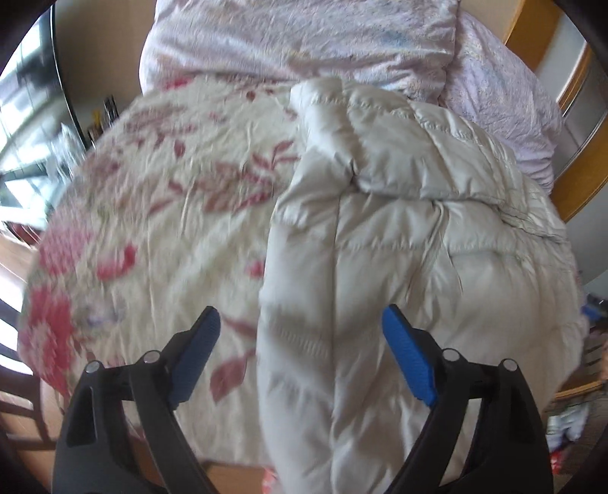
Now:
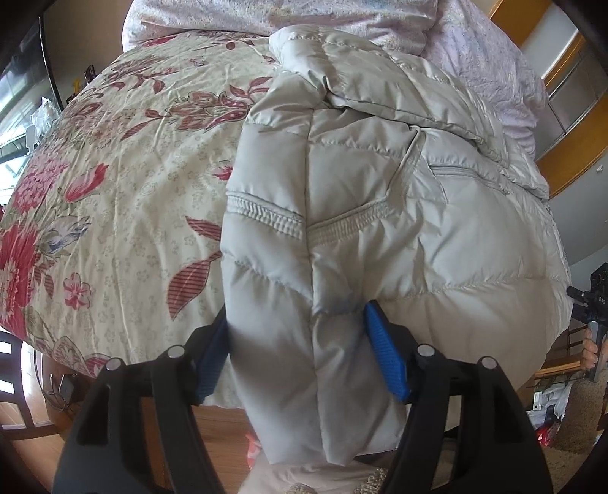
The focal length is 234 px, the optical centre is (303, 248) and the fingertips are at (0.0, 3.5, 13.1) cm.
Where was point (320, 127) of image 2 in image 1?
[347, 224]
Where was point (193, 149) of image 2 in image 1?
[222, 240]
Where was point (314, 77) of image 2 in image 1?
[341, 161]
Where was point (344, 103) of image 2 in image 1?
[370, 187]
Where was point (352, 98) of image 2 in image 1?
[379, 182]
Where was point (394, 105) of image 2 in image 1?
[419, 185]
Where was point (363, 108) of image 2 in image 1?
[389, 192]
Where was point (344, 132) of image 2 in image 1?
[370, 230]
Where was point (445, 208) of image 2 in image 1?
[459, 301]
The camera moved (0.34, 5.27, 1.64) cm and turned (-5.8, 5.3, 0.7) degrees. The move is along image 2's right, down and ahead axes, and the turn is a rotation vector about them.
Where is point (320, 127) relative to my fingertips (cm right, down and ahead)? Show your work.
Match in image 1: (347, 224)
Lens distortion: too large to triangulate
Depth ≈ 15.4 cm
Right of the camera ≈ 1.3 cm
Down from the camera ≈ -8.9 cm
Offset = (right, down, depth) - fingertips = (1.3, -8.9, 15.4) - (0.0, 3.5, 13.1) = (1.3, -12.4, 2.3) cm
Is that point where the fingertips would close? no
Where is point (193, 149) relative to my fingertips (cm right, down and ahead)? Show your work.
Match in image 1: (222, 240)
Lens distortion: too large to triangulate
Depth ≈ 15.5 cm
Right of the camera ≈ -8.4 cm
Down from the camera ≈ -7.7 cm
Offset = (right, down, depth) - fingertips = (-8.4, -7.7, 15.5) - (0.0, 3.5, 13.1) = (-8.4, -11.2, 2.4) cm
Is that point where the fingertips would close? no
